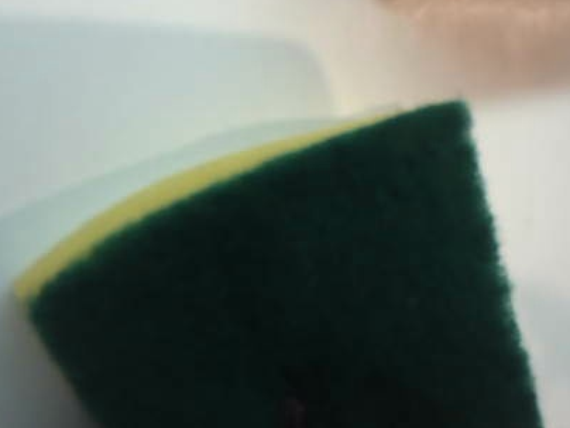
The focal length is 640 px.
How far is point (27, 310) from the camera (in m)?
0.091
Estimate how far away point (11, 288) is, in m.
0.092
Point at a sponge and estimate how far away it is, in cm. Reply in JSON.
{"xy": [318, 269], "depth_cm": 9.5}
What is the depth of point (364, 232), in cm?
9.8
